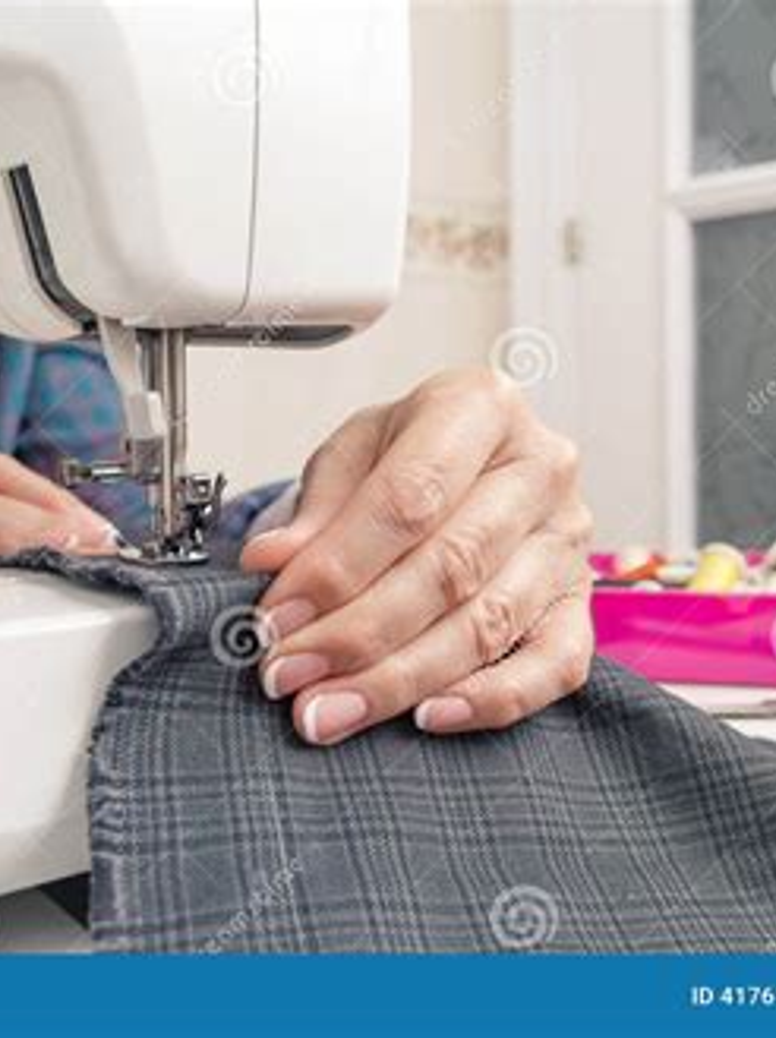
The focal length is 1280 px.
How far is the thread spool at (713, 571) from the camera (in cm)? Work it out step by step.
Opposite edges: (689, 577), (746, 576)
Physical span ≈ 4.6 cm
Span in pixels = √((746 − 689)² + (577 − 576)²) = 57 px
Depth = focal length × physical span ÷ span in pixels = 1280 × 4.6 ÷ 57 = 103.3 cm
